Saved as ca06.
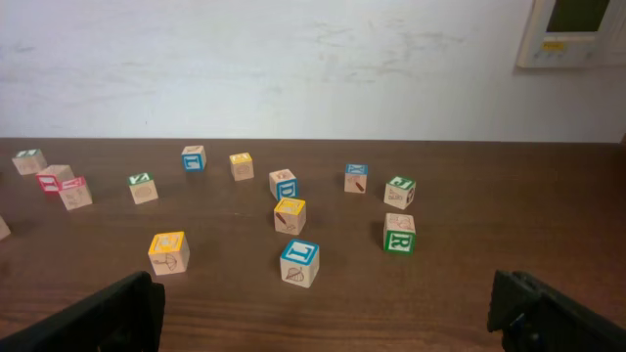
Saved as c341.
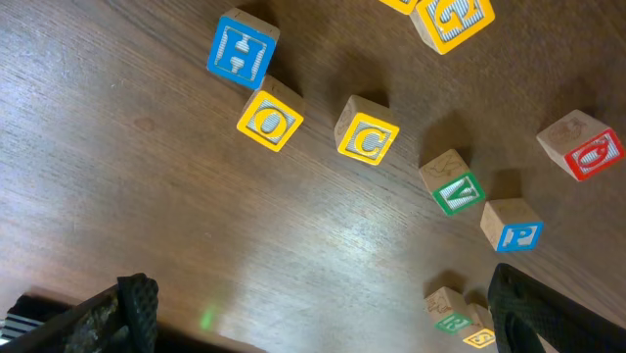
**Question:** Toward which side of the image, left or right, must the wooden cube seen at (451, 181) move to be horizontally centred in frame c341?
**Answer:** left

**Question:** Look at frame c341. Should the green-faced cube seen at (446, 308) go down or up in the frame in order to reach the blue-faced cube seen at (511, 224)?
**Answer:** up

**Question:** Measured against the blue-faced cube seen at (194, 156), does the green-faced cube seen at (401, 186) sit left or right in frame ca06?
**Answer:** right

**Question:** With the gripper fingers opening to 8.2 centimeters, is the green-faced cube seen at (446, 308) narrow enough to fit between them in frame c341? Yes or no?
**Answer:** Yes.

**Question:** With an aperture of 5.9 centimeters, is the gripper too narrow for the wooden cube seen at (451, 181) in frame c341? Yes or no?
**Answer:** No.

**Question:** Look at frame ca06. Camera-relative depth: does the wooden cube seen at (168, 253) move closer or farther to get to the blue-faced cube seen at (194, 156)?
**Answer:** farther

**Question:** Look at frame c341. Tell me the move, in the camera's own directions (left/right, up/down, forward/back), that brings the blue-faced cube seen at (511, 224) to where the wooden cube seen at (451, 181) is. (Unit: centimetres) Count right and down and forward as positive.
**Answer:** [-5.7, -3.3, -2.4]

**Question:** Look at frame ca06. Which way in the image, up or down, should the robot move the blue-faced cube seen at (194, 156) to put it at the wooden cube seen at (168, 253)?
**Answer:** down

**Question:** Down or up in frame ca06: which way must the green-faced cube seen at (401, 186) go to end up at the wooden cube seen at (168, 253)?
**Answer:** down

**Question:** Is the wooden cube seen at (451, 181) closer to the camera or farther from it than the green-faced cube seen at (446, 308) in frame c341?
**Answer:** closer

